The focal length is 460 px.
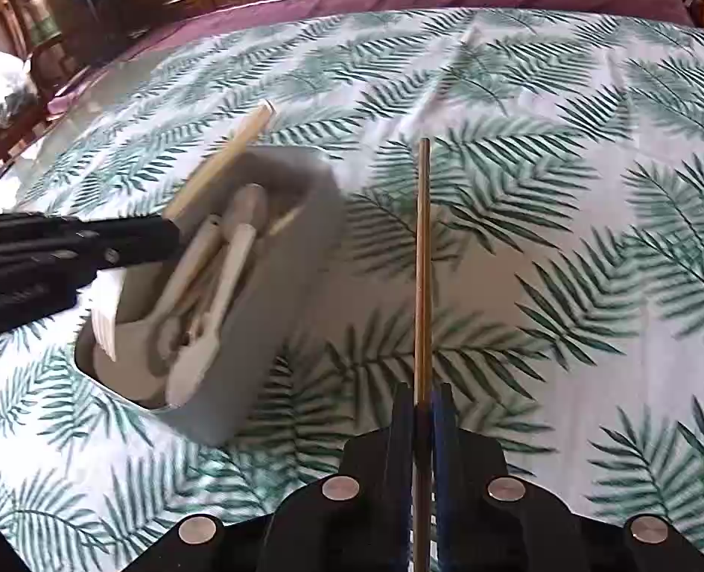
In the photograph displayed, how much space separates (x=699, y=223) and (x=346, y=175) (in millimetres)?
283

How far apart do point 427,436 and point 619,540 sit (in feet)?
0.184

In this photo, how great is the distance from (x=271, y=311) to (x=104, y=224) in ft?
0.394

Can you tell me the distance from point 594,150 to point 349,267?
0.220 meters

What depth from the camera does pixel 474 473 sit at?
0.278ft

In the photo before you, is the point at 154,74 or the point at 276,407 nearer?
the point at 276,407

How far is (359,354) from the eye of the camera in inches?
10.64

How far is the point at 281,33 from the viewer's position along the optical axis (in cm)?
67.9

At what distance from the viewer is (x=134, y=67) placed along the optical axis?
0.848 meters

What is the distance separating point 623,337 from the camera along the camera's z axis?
22.8 cm

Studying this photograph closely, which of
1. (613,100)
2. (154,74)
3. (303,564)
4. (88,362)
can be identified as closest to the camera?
(303,564)

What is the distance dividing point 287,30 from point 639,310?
2.266 feet

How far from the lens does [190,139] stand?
51.0cm

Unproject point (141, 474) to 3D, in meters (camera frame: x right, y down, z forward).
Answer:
(-0.140, 0.119, 0.257)

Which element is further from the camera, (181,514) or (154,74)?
(154,74)

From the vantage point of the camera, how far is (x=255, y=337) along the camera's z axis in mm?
260

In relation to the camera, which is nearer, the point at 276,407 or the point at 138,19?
the point at 276,407

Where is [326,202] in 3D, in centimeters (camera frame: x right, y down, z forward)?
(-1.8, -5.6, 30.8)

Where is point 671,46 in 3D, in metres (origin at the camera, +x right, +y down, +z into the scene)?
(0.384, -0.304, 0.410)

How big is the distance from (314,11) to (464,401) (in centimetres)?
117.3

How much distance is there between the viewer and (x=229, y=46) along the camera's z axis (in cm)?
71.6

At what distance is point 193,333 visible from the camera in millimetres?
300

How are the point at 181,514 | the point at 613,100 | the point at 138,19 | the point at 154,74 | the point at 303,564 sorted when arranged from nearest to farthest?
the point at 303,564 → the point at 181,514 → the point at 613,100 → the point at 154,74 → the point at 138,19
